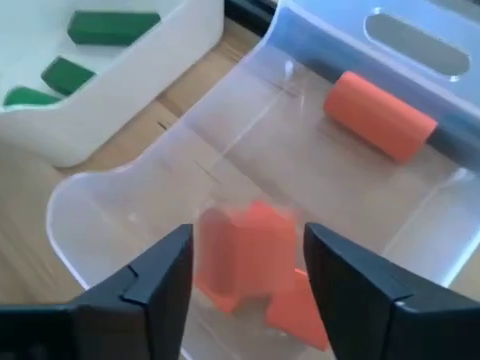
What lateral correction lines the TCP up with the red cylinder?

Maybe 8.4 cm right.

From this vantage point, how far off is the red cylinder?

The depth is 19.4 cm.

